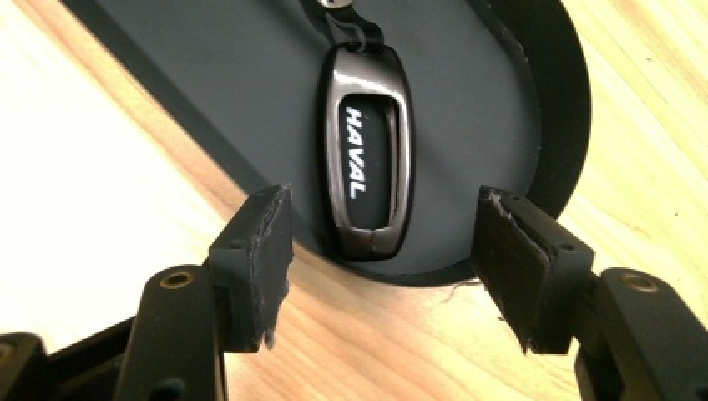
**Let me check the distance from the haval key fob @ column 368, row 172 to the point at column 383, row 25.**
7.5 centimeters

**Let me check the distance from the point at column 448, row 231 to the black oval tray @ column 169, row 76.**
13.8 centimeters

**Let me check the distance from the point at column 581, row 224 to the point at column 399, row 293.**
10.7 centimeters

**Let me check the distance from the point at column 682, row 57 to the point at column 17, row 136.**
33.7 centimeters

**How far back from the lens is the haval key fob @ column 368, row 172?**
14.7 centimeters

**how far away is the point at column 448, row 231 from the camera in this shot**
16.8 centimeters

